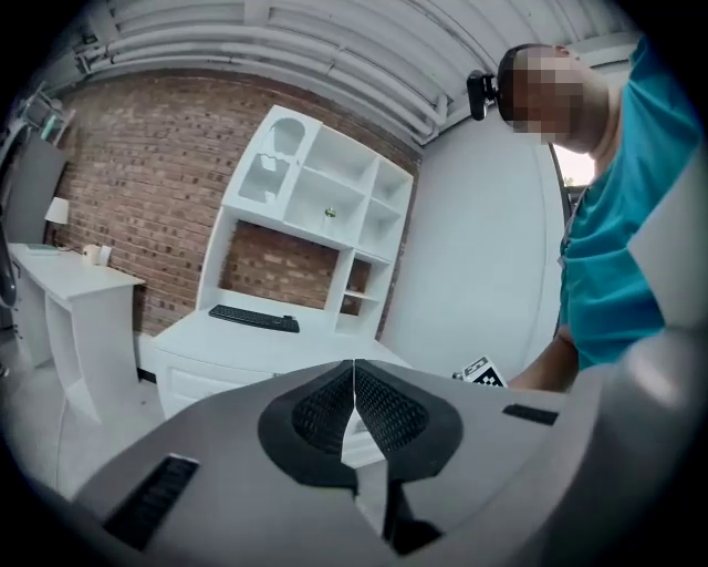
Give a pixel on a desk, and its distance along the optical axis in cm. 232,343, 50 cm
